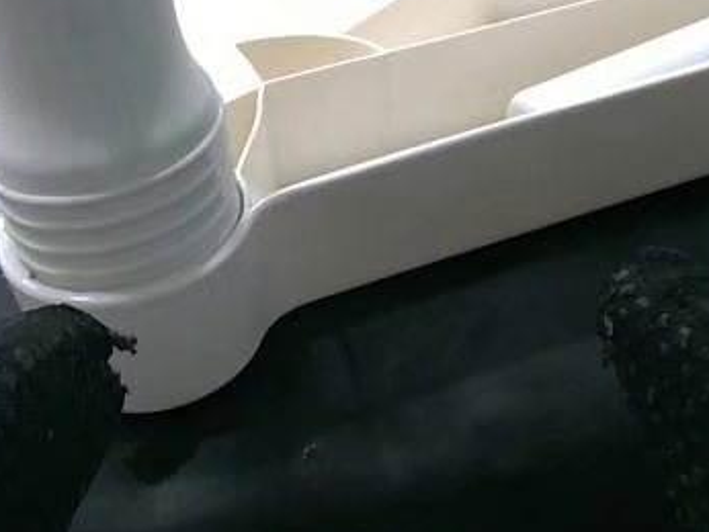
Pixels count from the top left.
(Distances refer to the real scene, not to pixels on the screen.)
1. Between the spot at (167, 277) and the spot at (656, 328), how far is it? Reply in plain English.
The straight-line distance between the spot at (656, 328) and the spot at (167, 277) is 9.5 centimeters.
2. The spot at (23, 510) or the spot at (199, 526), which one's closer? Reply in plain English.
When the spot at (199, 526) and the spot at (23, 510) are compared by distance to the camera, the closer is the spot at (23, 510).
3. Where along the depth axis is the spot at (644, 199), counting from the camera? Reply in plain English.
The camera sees the spot at (644, 199) at a depth of 21.1 centimeters.
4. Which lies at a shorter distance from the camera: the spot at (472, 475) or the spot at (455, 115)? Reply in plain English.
Out of the spot at (472, 475) and the spot at (455, 115), closest to the camera is the spot at (472, 475).
